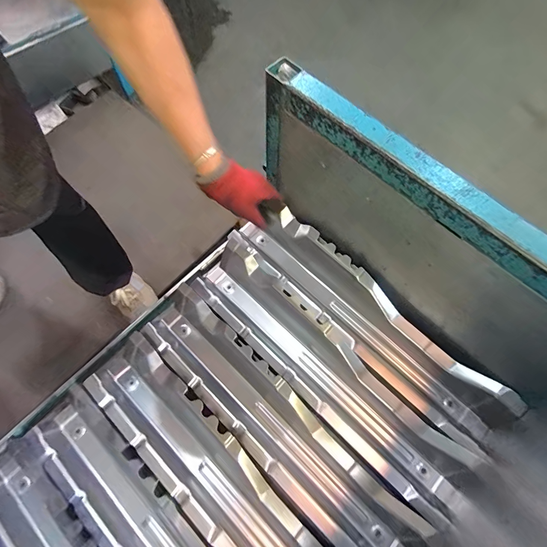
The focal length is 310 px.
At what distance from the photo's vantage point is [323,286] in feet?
2.178

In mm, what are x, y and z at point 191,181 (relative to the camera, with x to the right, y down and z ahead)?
(-306, -340, 1159)

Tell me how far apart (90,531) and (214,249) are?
56.3 centimetres

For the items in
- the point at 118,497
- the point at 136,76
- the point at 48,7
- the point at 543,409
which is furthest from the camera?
the point at 48,7

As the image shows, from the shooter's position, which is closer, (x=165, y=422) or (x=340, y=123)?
(x=340, y=123)

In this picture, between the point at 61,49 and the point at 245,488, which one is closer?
the point at 245,488

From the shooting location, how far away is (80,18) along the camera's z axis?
109.5 cm

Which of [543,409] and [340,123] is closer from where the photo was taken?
[340,123]

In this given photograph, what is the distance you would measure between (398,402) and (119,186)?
109.1 centimetres

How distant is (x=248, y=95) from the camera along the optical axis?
7.801 feet

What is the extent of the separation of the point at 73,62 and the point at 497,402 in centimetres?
163.9

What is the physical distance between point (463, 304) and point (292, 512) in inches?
17.13

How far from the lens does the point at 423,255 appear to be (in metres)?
0.467

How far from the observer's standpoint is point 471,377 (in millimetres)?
563

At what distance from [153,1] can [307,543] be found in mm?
758

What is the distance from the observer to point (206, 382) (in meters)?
0.578

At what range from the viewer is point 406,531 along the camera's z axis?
0.510 metres

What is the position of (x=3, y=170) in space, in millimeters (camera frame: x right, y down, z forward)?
(-382, -146, 442)

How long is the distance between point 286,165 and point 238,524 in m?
0.622

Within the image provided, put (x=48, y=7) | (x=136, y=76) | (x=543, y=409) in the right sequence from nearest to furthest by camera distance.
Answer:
1. (x=136, y=76)
2. (x=543, y=409)
3. (x=48, y=7)

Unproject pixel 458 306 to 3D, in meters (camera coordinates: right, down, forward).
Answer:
(0.290, 0.052, 0.490)

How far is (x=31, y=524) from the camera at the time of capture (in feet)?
1.782

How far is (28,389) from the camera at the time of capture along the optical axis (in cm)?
87.5
